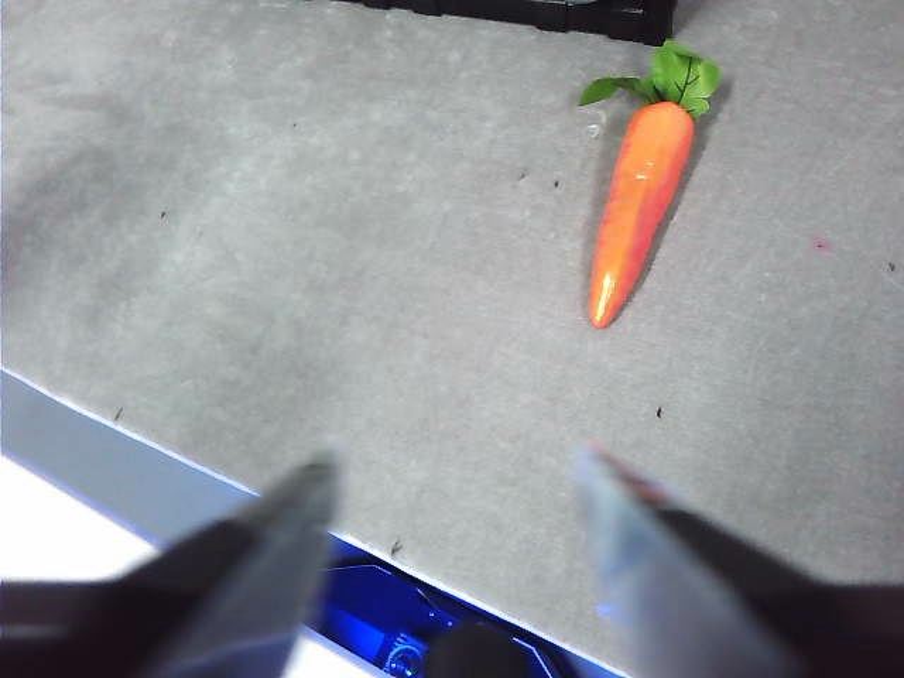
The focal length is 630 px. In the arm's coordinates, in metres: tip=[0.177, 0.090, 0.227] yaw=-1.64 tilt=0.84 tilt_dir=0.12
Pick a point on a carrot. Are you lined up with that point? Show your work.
Carrot: at (682, 78)
Going straight down, the gripper lands at: (546, 572)
Offset right in the picture ≈ 0.100 m
Offset up in the picture ≈ 0.278 m
Picture right, in the arm's axes = (cos(yaw), sin(yaw)) = (cos(-1.64), sin(-1.64)) = (-0.069, -0.998)
Picture up, in the arm's axes = (-sin(yaw), cos(yaw)) = (0.998, -0.069)
Move = offset right * picture right + offset up * picture up = 0.100 * (-0.069, -0.998) + 0.278 * (0.998, -0.069) = (0.271, -0.119) m
Target = tip + move = (0.177, 0.090) + (0.271, -0.119) = (0.448, -0.029) m
Distance to move = sqrt(0.271^2 + (-0.119)^2) = 0.296 m
Lined up (within 0.02 m)? 0.296 >= 0.02, so no
